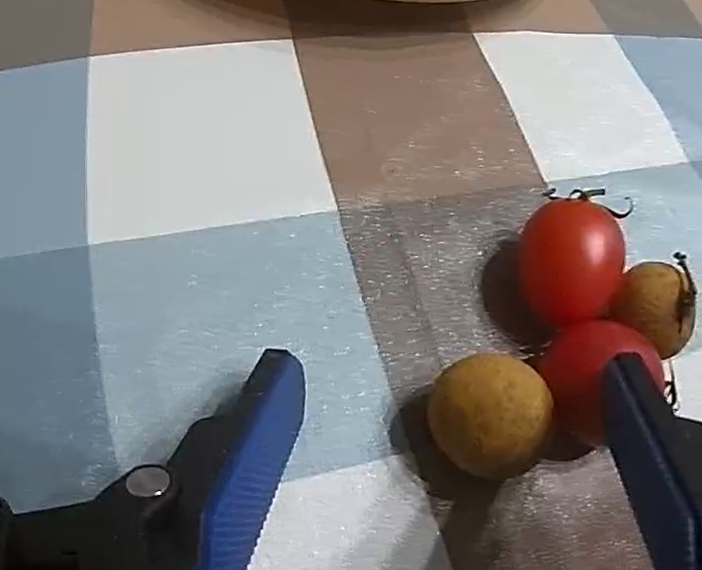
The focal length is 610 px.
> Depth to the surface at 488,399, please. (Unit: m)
approx. 0.137 m
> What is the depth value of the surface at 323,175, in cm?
approx. 18.6 cm
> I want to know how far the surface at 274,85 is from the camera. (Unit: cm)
approx. 19.7 cm
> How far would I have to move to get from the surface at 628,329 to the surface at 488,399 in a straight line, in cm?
approx. 4.6 cm
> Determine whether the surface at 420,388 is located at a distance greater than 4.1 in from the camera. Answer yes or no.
yes
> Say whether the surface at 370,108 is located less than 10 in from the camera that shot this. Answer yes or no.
yes
